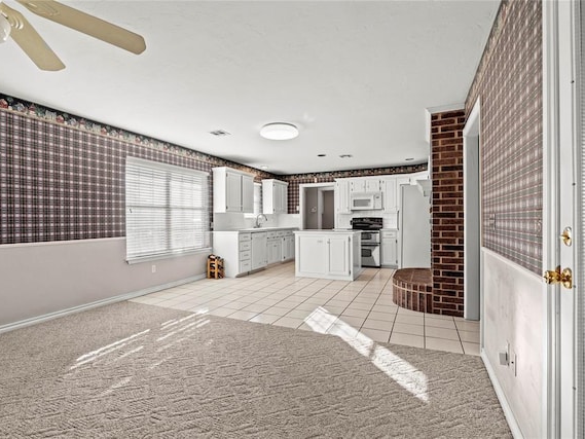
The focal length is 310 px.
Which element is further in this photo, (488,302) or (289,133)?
(289,133)

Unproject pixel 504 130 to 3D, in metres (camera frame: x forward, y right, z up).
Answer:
(1.77, 1.21, 0.51)

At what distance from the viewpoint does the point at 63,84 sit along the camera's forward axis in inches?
115

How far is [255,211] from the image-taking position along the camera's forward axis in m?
7.77

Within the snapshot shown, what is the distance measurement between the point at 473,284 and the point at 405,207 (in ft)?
7.51

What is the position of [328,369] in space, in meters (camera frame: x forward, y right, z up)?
(2.28, 0.27, -1.11)

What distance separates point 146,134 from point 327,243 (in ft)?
11.2

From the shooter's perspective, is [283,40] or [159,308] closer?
[283,40]

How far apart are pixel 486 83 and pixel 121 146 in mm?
4397

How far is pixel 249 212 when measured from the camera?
6.78 m

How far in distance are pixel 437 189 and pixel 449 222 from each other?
390 mm

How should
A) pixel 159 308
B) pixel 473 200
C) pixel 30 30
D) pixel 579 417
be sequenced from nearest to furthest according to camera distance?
pixel 579 417, pixel 30 30, pixel 473 200, pixel 159 308

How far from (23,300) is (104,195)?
1.52m

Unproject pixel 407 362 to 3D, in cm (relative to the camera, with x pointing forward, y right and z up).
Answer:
(237, 88, -110)

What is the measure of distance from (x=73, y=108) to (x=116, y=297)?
8.02 ft

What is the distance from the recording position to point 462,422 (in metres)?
1.68

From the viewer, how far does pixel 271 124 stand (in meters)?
3.97

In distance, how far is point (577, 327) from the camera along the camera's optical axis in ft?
3.31

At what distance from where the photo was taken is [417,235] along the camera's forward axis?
5.32 metres

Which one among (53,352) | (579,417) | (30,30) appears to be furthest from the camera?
(53,352)

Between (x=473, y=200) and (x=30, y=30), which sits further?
(x=473, y=200)

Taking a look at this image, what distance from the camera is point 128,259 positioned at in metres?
4.36

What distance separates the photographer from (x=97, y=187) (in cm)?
406
